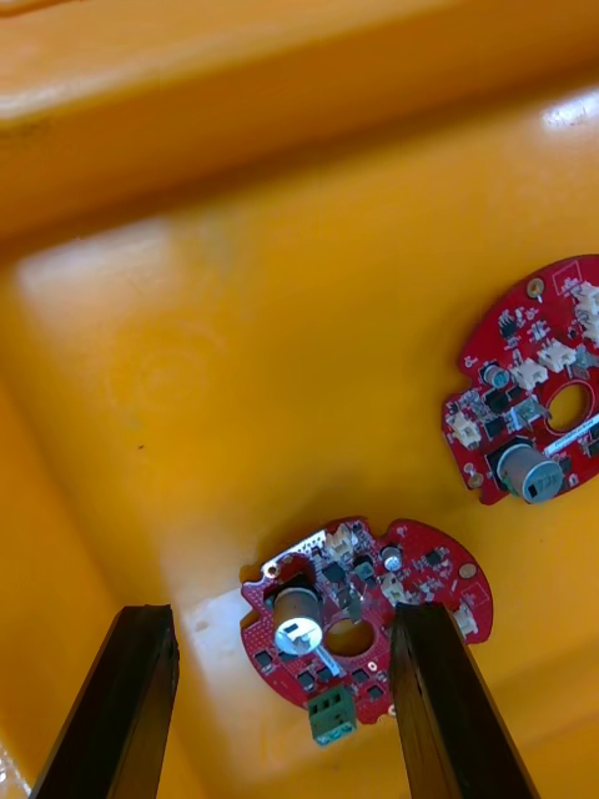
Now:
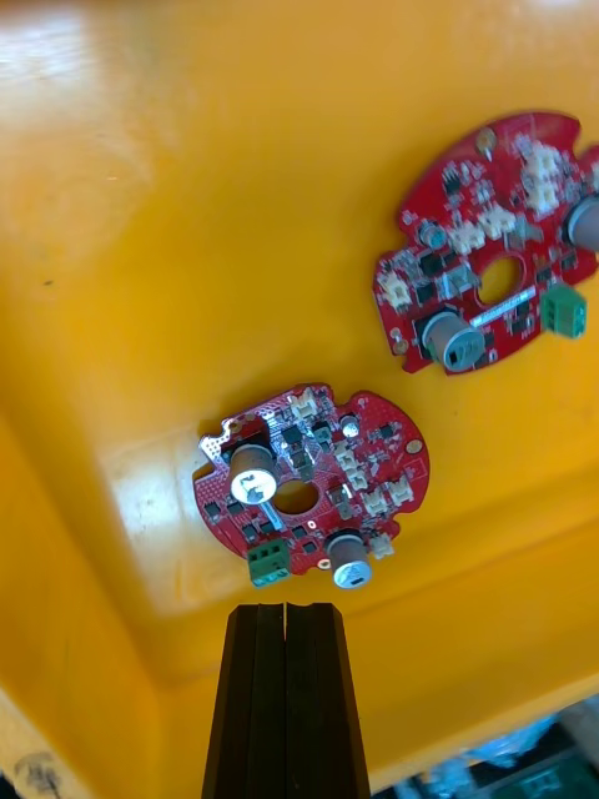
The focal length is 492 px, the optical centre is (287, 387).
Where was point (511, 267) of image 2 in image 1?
[578, 394]
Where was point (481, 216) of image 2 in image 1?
[540, 352]
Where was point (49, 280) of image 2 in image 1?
[141, 444]
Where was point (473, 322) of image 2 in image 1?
[548, 450]
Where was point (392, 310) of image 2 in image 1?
[463, 447]
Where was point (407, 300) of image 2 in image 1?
[477, 437]
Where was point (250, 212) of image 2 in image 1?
[318, 369]
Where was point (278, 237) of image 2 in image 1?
[345, 388]
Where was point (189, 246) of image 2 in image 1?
[263, 404]
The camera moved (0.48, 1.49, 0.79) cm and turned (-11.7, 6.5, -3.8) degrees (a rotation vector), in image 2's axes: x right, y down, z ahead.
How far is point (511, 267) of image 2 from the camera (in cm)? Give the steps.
Match in image 1: (578, 394)
Lens distortion: small
Without the rotation = (578, 394) rotated by (11.7, -6.5, 3.8) degrees = (513, 312)
Shift in y = 312 - 267 = 45 px
Pixels from centre = 312 - 387 = -75 px
Depth = (focal length * move down - pixels from centre * move ahead) / shift = (492 * 1.49 - (-75) * 0.79) / 45 = (733.08 - (-59.25)) / 45 = 792.33 / 45 = 17.6 cm
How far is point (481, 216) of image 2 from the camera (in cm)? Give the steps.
Match in image 1: (540, 352)
Lens distortion: small
Without the rotation = (540, 352) rotated by (11.7, -6.5, 3.8) degrees = (485, 268)
Shift in y = 268 - 216 = 52 px
Pixels from centre = 268 - 387 = -119 px
Depth = (focal length * move down - pixels from centre * move ahead) / shift = (492 * 1.49 - (-119) * 0.79) / 52 = (733.08 - (-94.01)) / 52 = 827.09 / 52 = 15.9 cm
